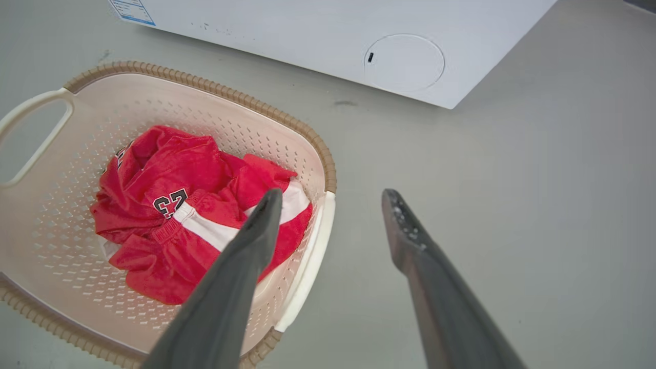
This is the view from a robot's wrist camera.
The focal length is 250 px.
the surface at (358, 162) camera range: 0.436 meters.
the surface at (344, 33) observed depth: 0.356 meters.
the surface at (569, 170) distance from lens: 0.482 meters.
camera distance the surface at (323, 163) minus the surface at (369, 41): -0.096 meters.
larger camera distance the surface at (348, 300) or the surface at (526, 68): The surface at (526, 68).
